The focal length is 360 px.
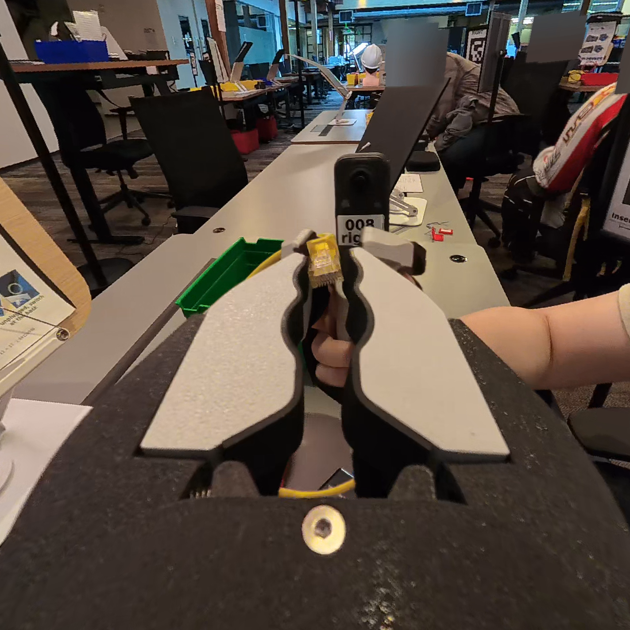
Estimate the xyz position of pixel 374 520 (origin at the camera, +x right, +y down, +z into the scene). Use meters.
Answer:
(0.009, 0.028, 0.054)

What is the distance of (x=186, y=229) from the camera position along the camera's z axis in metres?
1.42

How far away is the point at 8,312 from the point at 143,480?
15.26 inches

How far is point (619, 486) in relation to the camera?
1.621 feet

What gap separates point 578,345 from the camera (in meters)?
0.38

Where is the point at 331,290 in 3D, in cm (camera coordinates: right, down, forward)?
(1.2, -1.9, 23.3)

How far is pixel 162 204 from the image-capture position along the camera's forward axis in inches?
123.04

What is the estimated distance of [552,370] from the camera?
0.41 meters

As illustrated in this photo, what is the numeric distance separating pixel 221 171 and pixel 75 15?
123.4 cm

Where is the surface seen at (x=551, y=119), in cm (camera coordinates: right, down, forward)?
(175.8, -146.6, 242.0)

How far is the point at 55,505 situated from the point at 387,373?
0.06m

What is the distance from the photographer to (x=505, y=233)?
1749 mm

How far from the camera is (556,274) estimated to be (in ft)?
5.79

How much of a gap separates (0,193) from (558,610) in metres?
0.50

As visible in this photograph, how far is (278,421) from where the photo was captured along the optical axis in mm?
71

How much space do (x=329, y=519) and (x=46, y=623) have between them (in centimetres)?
3.4

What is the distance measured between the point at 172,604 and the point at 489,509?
0.05m

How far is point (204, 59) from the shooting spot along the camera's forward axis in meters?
3.85
